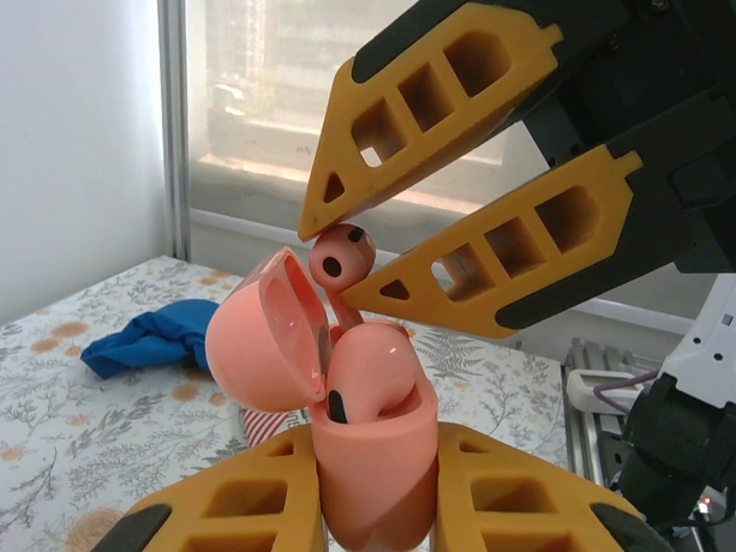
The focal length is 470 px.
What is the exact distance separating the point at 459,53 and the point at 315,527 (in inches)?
3.49

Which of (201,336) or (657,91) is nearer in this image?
(657,91)

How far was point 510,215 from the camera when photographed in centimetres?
9.2

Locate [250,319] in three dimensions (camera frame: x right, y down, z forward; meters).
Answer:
(-0.018, 0.007, 0.072)

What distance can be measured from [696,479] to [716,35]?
424 mm

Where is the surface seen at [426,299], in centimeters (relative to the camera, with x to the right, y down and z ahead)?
(1.2, 0.5, 10.0)

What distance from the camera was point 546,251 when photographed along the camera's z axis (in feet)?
0.301

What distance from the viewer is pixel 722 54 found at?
8.3cm

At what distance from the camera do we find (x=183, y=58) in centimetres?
77.3

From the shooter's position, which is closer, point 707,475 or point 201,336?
point 707,475

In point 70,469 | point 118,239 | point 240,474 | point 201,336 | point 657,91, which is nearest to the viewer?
point 240,474

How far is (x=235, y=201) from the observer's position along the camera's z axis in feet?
2.957

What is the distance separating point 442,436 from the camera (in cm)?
8.4

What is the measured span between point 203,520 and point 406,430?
0.030 m

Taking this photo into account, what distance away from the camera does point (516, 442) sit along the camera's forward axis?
0.523 m

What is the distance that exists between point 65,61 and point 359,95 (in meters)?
0.729

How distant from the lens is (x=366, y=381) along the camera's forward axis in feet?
0.245

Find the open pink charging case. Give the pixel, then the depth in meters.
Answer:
(262, 342), 0.070 meters
